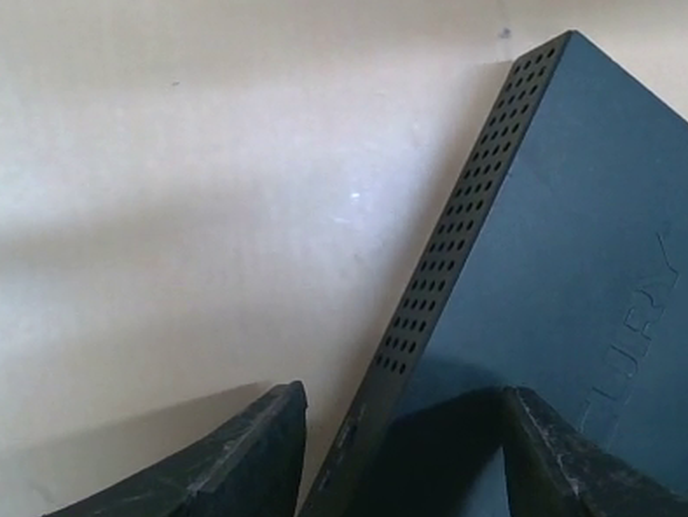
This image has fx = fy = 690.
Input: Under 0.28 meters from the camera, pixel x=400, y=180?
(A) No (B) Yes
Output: (B) Yes
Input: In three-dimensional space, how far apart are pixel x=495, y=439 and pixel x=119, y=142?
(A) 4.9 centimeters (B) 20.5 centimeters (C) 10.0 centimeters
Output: (C) 10.0 centimeters
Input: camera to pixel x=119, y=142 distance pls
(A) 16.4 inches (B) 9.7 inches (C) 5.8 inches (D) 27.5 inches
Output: (C) 5.8 inches
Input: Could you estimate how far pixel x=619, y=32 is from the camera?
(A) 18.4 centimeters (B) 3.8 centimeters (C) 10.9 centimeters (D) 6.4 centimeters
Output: (A) 18.4 centimeters
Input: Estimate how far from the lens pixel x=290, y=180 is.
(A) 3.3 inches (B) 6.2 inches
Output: (B) 6.2 inches
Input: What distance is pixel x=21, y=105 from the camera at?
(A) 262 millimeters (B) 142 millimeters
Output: (B) 142 millimeters
